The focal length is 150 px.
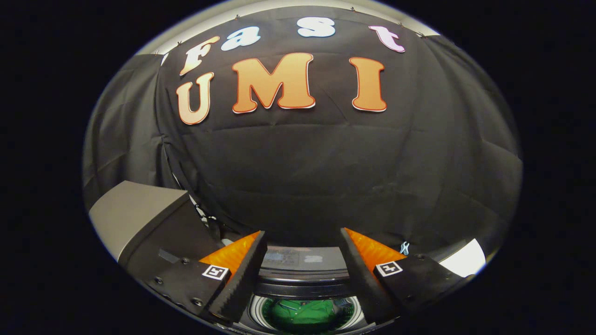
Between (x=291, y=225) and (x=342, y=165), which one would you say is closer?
(x=342, y=165)

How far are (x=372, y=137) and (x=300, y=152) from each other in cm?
32.0

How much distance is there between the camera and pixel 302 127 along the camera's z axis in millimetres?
610

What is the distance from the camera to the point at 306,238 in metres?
0.853

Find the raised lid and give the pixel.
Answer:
[135, 216]

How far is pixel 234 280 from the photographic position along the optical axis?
0.213 feet

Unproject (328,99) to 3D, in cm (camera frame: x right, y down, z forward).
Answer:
(10.8, -35.3, 56.1)

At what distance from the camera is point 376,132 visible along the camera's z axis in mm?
575

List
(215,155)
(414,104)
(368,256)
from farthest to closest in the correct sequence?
(215,155) → (414,104) → (368,256)

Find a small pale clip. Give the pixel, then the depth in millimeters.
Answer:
[404, 248], 827 millimeters

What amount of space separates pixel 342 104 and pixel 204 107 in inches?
27.76

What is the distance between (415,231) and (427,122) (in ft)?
2.591

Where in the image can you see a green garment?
(302, 311)

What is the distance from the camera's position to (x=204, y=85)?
0.571 metres

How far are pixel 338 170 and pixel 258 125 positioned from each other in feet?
1.383

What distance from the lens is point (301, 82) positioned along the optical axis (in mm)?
540

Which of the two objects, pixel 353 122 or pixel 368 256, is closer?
pixel 368 256

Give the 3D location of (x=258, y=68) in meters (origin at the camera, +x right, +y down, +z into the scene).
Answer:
(-0.206, -0.563, 0.523)

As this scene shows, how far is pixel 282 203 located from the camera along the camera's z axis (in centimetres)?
76.1

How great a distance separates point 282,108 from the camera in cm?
59.3
